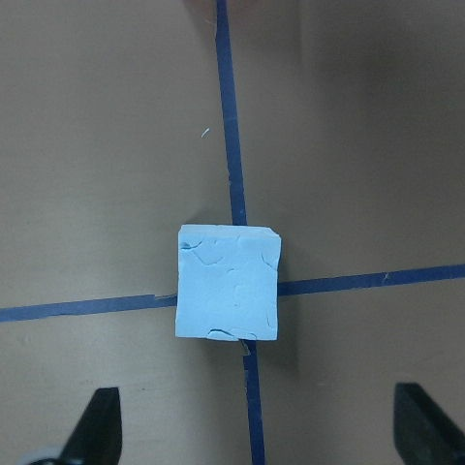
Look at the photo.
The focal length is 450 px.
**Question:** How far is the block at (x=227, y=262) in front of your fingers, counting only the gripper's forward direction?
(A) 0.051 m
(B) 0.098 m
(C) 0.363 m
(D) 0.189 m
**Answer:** (B)

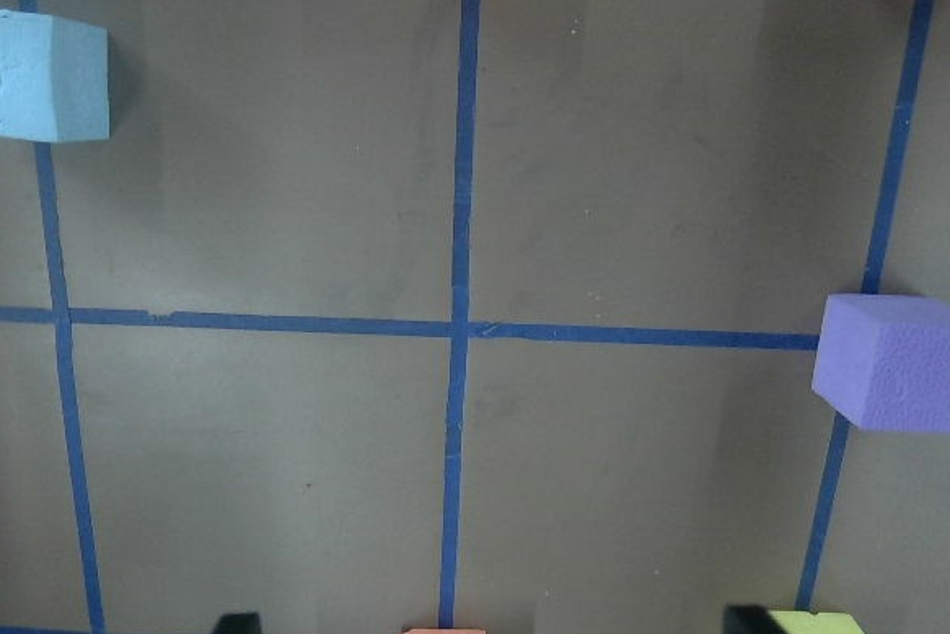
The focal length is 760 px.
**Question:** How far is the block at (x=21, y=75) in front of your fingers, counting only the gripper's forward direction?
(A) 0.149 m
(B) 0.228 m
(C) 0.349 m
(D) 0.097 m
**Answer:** (B)

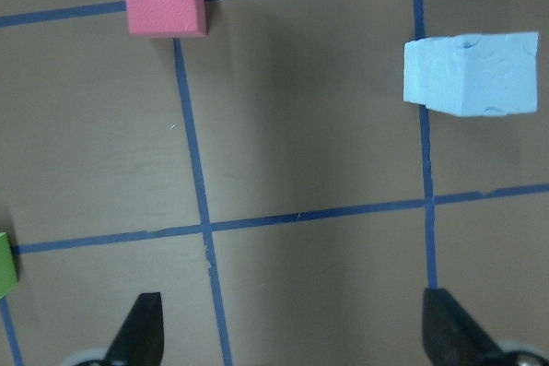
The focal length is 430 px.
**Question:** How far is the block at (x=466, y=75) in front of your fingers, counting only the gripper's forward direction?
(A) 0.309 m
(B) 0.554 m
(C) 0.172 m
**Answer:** (C)

